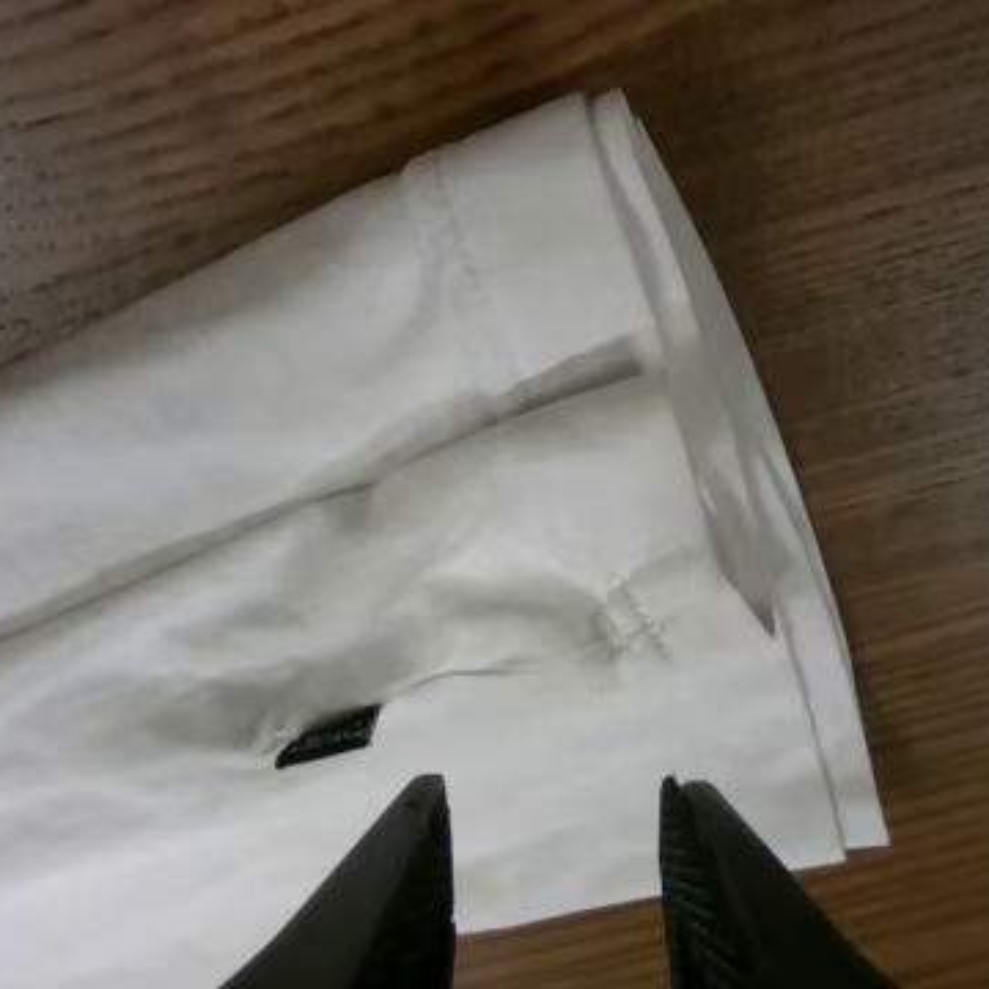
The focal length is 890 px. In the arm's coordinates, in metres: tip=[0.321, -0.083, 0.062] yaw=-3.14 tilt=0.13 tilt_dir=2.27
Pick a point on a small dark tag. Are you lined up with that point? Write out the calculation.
Small dark tag: pixel (339, 737)
Going straight down, the gripper lands at: (547, 510)
Error right in the picture: about -0.043 m
Error up in the picture: about -0.057 m
Picture right, in the arm's axes = (cos(yaw), sin(yaw)) = (cos(-3.14), sin(-3.14)) = (-1.000, -0.002)
Picture up, in the arm's axes = (-sin(yaw), cos(yaw)) = (0.002, -1.000)
Move = error right * picture right + error up * picture up = -0.043 * (-1.000, -0.002) + (-0.057) * (0.002, -1.000) = (0.043, 0.057) m
Goal = tip + move = (0.321, -0.083) + (0.043, 0.057) = (0.364, -0.026) m
Length of the move = sqrt(0.043^2 + 0.057^2) = 0.071 m
Lined up (within 0.02 m)? 0.071 >= 0.02, so no
